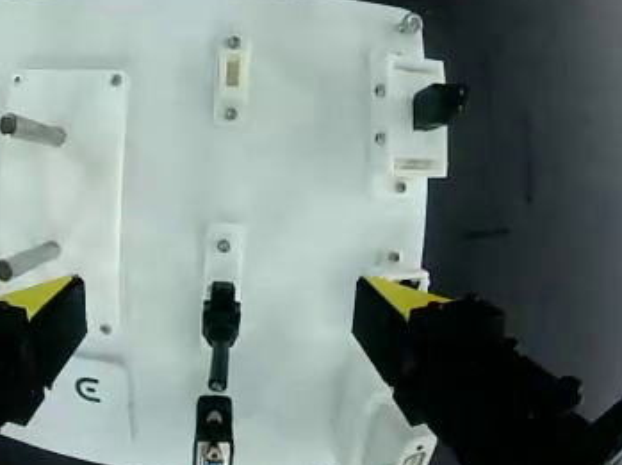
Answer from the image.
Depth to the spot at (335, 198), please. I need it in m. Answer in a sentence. In camera coordinates, the spot at (335, 198) has a depth of 0.165m.
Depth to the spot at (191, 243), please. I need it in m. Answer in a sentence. In camera coordinates, the spot at (191, 243) has a depth of 0.154m.
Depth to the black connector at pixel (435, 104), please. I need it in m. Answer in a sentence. In camera coordinates, the black connector at pixel (435, 104) has a depth of 0.126m.
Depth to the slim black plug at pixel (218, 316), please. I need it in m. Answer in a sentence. In camera coordinates, the slim black plug at pixel (218, 316) has a depth of 0.127m.
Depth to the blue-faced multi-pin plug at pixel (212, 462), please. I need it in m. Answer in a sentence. In camera coordinates, the blue-faced multi-pin plug at pixel (212, 462) has a depth of 0.125m.
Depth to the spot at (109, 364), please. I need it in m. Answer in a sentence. In camera coordinates, the spot at (109, 364) has a depth of 0.153m.
